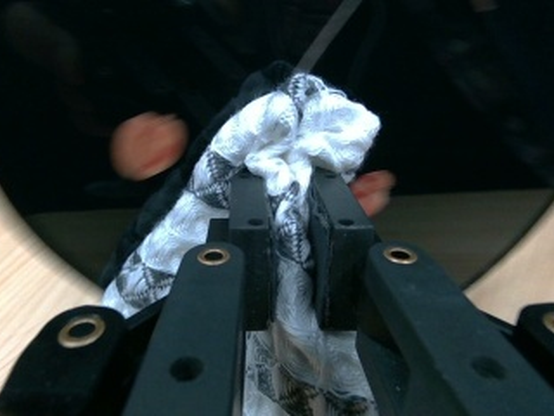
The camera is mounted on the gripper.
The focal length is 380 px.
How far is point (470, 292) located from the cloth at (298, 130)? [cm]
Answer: 13.7 centimetres
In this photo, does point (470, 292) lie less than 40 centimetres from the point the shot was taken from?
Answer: Yes
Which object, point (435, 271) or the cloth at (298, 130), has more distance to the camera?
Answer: The cloth at (298, 130)
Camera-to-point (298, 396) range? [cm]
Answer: 9.4 centimetres
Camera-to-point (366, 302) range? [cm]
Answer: 8.1 centimetres
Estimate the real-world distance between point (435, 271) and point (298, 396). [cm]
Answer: 4.8 centimetres
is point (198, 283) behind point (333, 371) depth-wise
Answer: No
